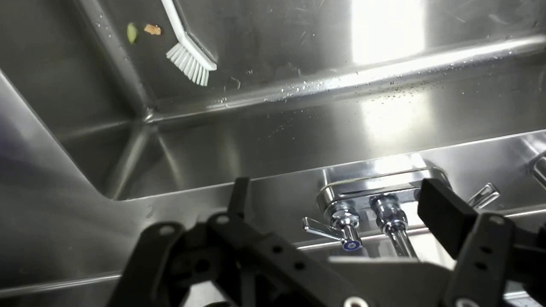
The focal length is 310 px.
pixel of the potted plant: not in the image
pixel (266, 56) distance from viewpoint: 42.3 centimetres
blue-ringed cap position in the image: (352, 245)
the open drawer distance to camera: open drawer not found
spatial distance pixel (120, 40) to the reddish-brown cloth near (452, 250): no reddish-brown cloth in this image
